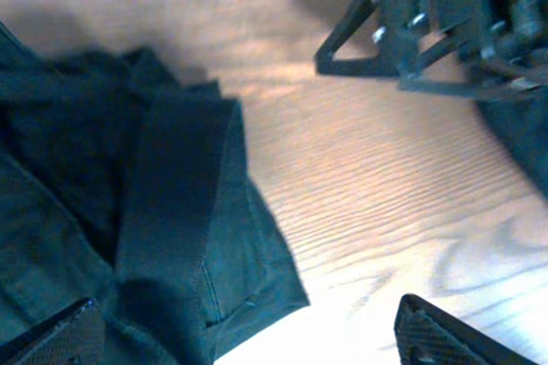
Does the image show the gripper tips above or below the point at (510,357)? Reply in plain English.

The gripper tips appear above the point at (510,357) in the image.

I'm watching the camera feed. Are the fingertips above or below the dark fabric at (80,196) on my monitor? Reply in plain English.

In the shot, the fingertips are below the dark fabric at (80,196).

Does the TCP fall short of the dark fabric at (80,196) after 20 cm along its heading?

no

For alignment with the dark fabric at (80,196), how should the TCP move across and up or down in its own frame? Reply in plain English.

The sideways and vertical offset from the gripper's axis to the dark fabric at (80,196) is 11.9 cm to the left and 4.2 cm down.

